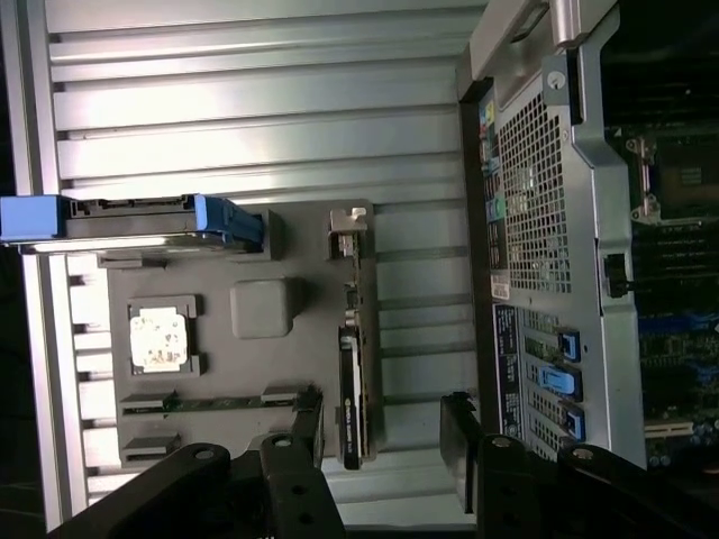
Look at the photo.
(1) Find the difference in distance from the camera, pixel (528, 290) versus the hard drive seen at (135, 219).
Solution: 70 mm
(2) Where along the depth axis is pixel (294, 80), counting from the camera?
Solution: 362 mm
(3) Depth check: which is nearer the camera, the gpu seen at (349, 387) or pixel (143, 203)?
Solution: pixel (143, 203)
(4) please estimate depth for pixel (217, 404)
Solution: 340 mm
